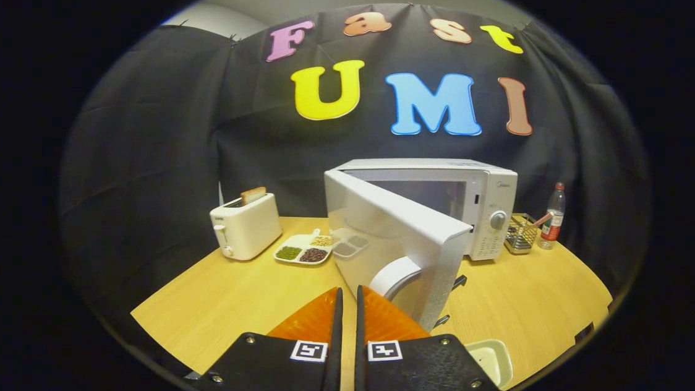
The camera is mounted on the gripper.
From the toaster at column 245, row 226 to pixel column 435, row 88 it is 81.5cm.
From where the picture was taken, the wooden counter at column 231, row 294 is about 32.5cm away.
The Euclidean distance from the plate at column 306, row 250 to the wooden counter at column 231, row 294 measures 24.0cm.
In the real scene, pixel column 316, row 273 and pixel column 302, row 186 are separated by 46.8cm, point to point.
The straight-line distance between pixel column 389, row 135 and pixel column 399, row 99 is 16.7cm.
